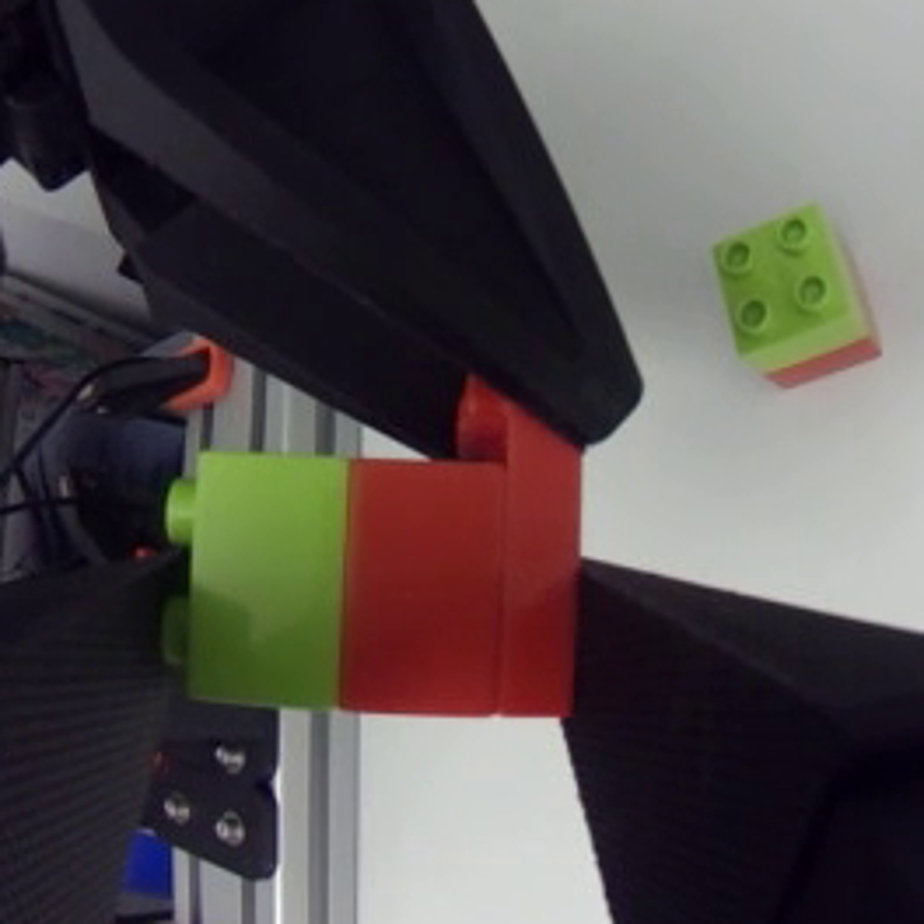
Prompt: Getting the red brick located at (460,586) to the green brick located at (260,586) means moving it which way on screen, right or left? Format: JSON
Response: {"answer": "left"}

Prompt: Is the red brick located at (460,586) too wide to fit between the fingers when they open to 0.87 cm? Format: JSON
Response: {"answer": true}

